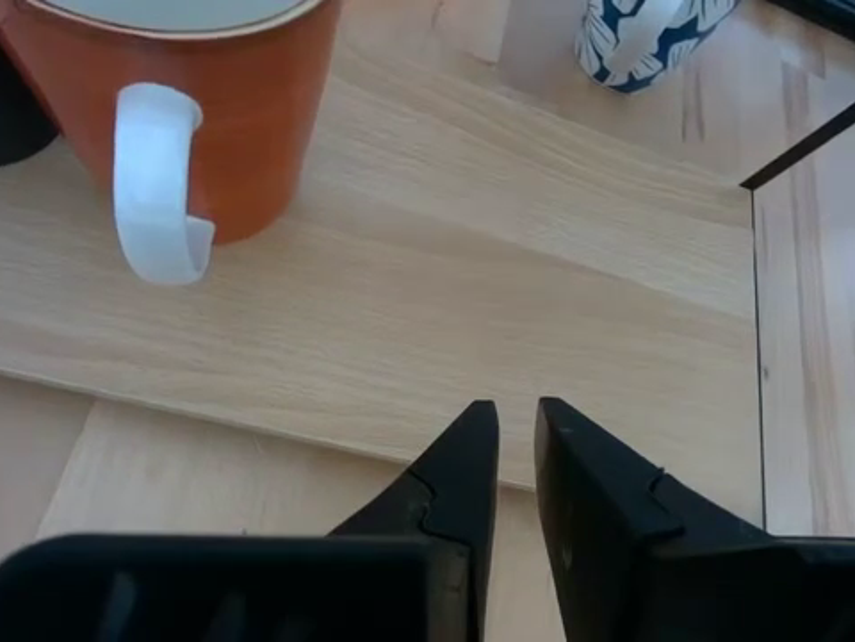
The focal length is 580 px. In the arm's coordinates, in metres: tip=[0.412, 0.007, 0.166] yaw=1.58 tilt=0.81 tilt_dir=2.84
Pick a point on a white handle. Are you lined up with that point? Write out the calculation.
White handle: at (157, 186)
Spot straight below the gripper: (392, 504)
Gap right in the picture ~ -0.077 m
Gap up in the picture ~ 0.056 m
Picture right, in the arm's axes = (cos(yaw), sin(yaw)) = (cos(1.58), sin(1.58)) = (-0.009, 1.000)
Picture up, in the arm's axes = (-sin(yaw), cos(yaw)) = (-1.000, -0.009)
Move = gap right * picture right + gap up * picture up = -0.077 * (-0.009, 1.000) + 0.056 * (-1.000, -0.009) = (-0.055, -0.078) m
Goal = tip + move = (0.412, 0.007) + (-0.055, -0.078) = (0.357, -0.071) m
Length of the move = sqrt((-0.055)**2 + (-0.078)**2) = 0.095 m
Lined up (within 0.02 m)? 0.095 >= 0.02, so no
